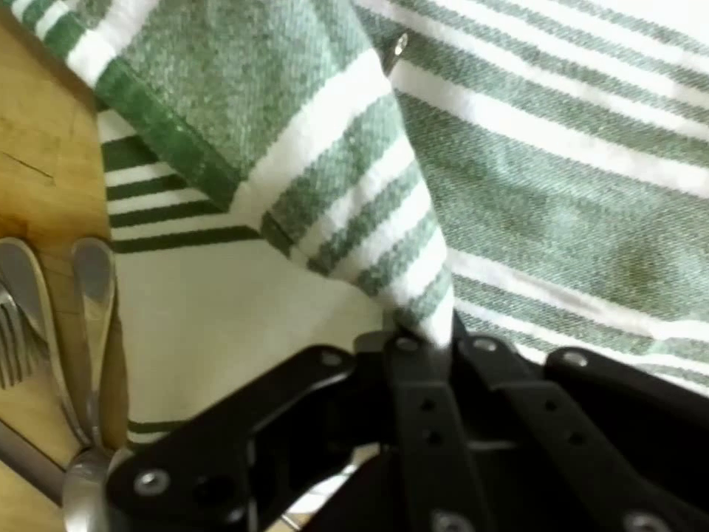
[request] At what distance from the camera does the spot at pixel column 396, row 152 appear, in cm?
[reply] 15.4 cm
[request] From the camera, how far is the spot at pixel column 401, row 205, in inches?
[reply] 5.9 in
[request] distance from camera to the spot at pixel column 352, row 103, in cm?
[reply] 15.2 cm
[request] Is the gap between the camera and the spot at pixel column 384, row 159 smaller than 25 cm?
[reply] Yep
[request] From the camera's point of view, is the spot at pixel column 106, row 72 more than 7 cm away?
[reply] Yep
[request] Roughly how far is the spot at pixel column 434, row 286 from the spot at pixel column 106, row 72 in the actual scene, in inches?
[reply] 4.6 in
